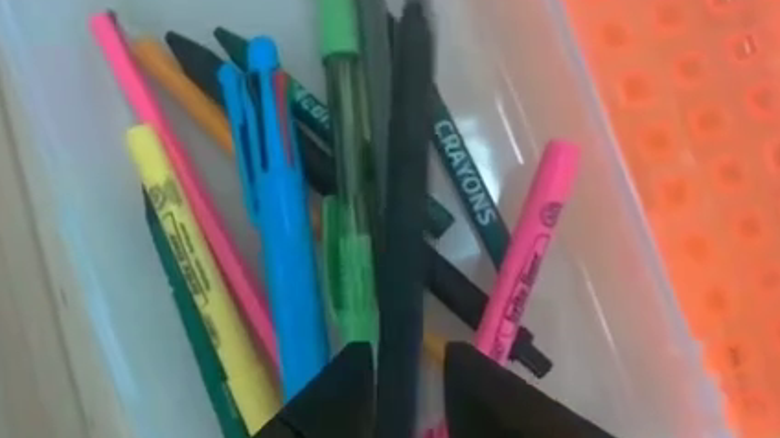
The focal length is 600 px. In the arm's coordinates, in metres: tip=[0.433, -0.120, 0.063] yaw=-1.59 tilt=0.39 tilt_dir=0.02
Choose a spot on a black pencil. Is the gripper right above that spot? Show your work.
Black pencil: pixel (398, 205)
Spot straight below the gripper: (395, 341)
Offset right in the picture ~ 0.001 m
Offset up in the picture ~ 0.035 m
Picture right, in the arm's axes = (cos(yaw), sin(yaw)) = (cos(-1.59), sin(-1.59)) = (-0.019, -1.000)
Picture up, in the arm's axes = (-sin(yaw), cos(yaw)) = (1.000, -0.019)
Move = offset right * picture right + offset up * picture up = 0.001 * (-0.019, -1.000) + 0.035 * (1.000, -0.019) = (0.035, -0.002) m
Target = tip + move = (0.433, -0.120) + (0.035, -0.002) = (0.468, -0.122) m
Distance to move = sqrt(0.035**2 + (-0.002)**2) = 0.035 m
Lined up (within 0.02 m)? 0.035 >= 0.02, so no
